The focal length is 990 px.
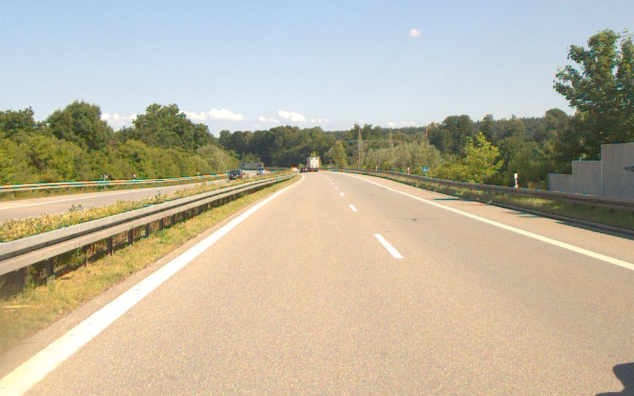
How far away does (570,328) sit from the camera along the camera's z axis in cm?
954

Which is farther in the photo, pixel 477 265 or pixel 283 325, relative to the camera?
pixel 477 265

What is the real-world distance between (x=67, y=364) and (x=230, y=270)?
689 cm

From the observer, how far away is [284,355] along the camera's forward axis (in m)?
8.12

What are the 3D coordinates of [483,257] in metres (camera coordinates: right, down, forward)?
(2.87, 0.98, 17.09)

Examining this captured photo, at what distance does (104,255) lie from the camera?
16877 millimetres

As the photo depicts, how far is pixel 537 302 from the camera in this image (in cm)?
1147

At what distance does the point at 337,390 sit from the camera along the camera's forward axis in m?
6.87

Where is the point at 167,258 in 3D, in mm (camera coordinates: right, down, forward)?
(-2450, 950, 16355)

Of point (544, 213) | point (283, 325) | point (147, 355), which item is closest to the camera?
point (147, 355)

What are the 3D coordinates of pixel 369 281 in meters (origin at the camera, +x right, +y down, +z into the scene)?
(0.71, 1.07, 13.46)

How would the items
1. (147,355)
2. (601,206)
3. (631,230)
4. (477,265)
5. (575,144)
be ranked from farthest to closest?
(575,144) → (601,206) → (631,230) → (477,265) → (147,355)

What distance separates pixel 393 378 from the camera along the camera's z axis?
286 inches

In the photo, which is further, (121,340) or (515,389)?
(121,340)

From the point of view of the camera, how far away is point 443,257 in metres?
17.1

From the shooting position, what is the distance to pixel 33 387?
6.95 metres

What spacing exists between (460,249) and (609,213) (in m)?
10.0

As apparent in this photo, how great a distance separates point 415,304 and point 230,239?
967 centimetres

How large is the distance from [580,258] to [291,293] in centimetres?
693

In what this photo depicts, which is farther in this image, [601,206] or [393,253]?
[601,206]

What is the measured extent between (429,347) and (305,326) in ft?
5.18

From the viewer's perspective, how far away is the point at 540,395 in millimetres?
6872

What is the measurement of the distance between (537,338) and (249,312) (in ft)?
10.2
